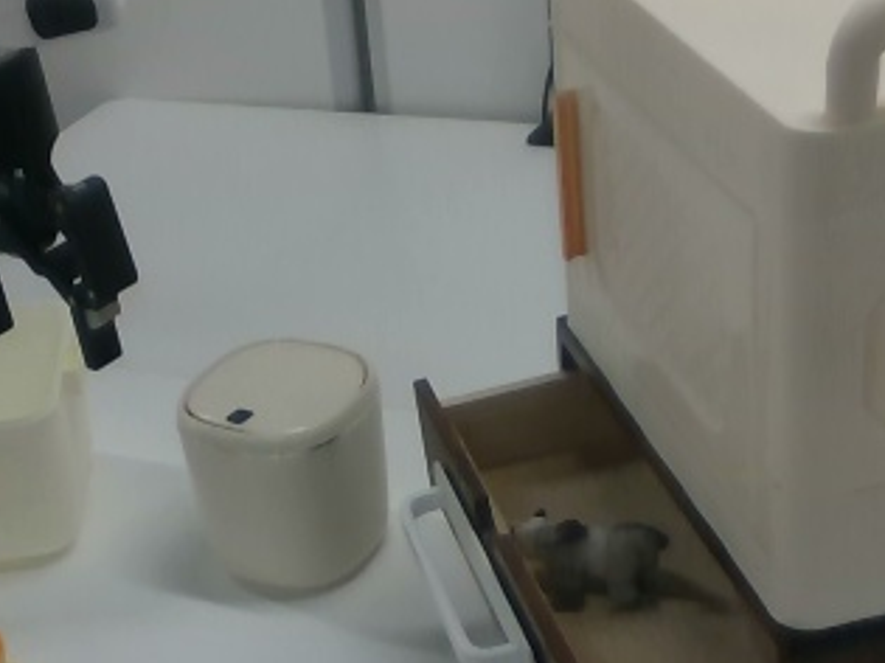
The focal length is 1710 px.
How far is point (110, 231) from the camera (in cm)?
85.5
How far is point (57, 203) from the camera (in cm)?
83.6
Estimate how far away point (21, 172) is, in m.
0.850
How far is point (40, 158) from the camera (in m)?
0.854
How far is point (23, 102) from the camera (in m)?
0.839
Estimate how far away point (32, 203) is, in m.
0.855
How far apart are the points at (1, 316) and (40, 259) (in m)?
0.102
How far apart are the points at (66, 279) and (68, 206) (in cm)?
4.7
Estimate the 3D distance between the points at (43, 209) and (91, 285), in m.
0.045
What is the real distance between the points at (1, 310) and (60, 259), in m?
0.100
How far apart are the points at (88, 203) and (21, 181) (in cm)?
3.9
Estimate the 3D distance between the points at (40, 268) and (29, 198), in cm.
3.6
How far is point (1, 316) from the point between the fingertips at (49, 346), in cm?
4.5
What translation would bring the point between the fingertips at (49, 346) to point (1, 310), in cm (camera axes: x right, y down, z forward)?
-3.1, -2.3, 2.5
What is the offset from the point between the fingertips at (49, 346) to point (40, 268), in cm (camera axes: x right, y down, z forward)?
0.6, -3.5, -6.5
